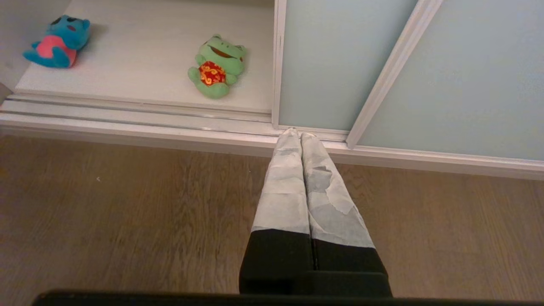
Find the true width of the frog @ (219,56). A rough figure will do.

About 5 in, judging by the image.

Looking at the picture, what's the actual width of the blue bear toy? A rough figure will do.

4 in

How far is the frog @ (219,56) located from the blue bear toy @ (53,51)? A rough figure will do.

Best guess: 18 in.

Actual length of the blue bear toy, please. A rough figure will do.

It comes to about 7 in.

